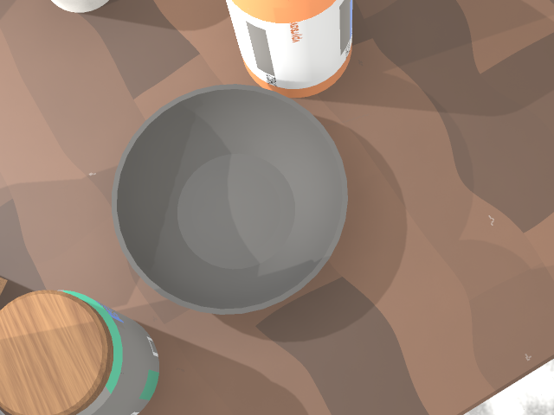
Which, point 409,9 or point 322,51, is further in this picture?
point 409,9

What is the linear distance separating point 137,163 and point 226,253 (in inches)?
2.84

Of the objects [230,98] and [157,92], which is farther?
[157,92]

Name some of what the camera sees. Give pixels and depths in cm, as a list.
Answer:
- jar [73,357]: 41.8 cm

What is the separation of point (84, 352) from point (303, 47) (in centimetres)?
19.3

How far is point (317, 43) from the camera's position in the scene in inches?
19.23

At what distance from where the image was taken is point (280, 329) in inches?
20.73

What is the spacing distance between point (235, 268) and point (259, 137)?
0.255ft

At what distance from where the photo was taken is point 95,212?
0.551 metres

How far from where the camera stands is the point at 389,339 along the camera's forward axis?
0.521m

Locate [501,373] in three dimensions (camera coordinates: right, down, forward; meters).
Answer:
(0.124, 0.092, 0.512)

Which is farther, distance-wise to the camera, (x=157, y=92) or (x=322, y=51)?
(x=157, y=92)

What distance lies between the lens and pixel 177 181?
544 mm

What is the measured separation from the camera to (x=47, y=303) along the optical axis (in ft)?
1.392

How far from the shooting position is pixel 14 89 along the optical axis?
0.573 m

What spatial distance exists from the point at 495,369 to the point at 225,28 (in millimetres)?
258

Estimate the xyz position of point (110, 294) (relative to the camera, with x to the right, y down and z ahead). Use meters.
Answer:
(-0.097, 0.050, 0.539)

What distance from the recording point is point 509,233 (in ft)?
1.738
